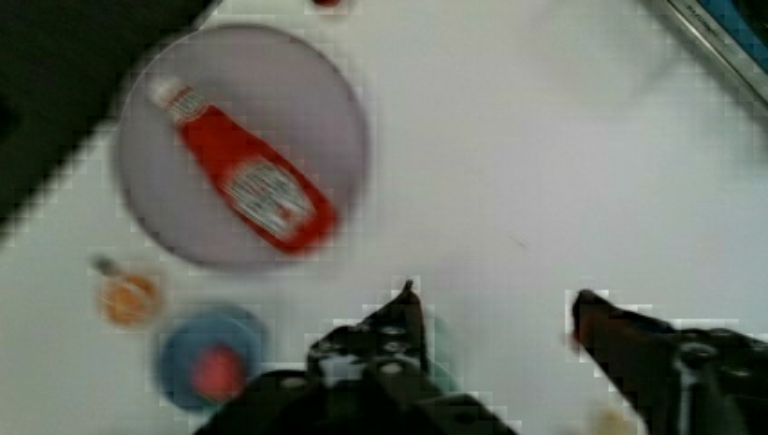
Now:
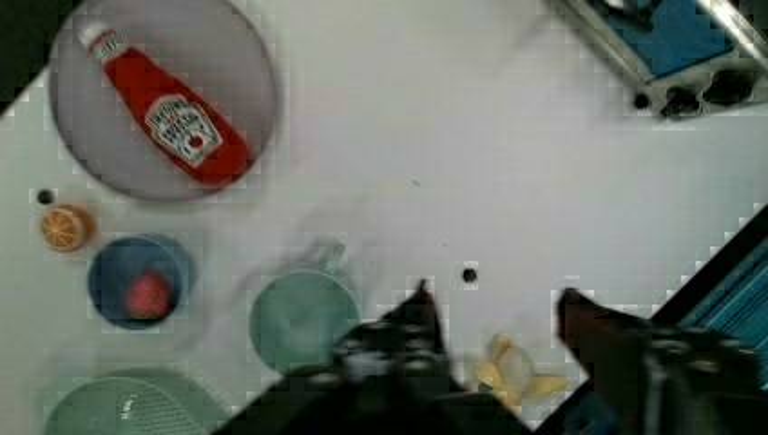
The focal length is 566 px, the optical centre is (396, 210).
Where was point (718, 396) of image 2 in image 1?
on the gripper
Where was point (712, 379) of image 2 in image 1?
on the gripper
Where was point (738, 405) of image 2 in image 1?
on the gripper
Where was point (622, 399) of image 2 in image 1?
on the gripper
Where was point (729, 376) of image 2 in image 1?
on the gripper
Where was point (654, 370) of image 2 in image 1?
on the gripper
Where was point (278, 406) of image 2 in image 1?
on the gripper
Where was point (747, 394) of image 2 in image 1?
on the gripper
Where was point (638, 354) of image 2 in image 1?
on the gripper
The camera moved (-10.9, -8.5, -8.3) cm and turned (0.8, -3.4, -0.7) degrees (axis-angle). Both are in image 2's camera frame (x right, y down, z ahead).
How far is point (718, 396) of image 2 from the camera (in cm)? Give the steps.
Match in image 1: it moves with the camera, so can't triangulate
Depth by eye ≈ 9.7 cm
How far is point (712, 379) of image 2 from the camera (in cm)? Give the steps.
Match in image 1: it moves with the camera, so can't triangulate
Depth by eye ≈ 10.8 cm
